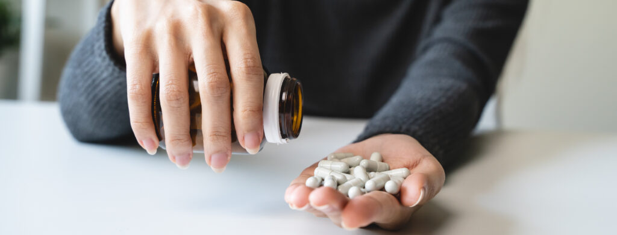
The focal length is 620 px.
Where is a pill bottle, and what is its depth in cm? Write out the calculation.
Pixel: (273, 111)
Edge pixels: (153, 114), (301, 108)
Size in the image = √((301 − 153)² + (114 − 108)²) = 148 px
Real size ≈ 10.0 cm
Depth = focal length × real size / size in the image = 620 × 10.0 / 148 = 41.9 cm
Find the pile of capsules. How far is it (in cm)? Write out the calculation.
Pixel: (357, 174)
Edge pixels: (308, 178), (408, 175)
Size in the image = √((408 − 308)² + (178 − 175)²) = 100 px
Real size ≈ 6.8 cm
Depth = focal length × real size / size in the image = 620 × 6.8 / 100 = 42.2 cm
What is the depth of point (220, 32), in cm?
42.5
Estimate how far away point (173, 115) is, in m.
0.40
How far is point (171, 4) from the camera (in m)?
0.43
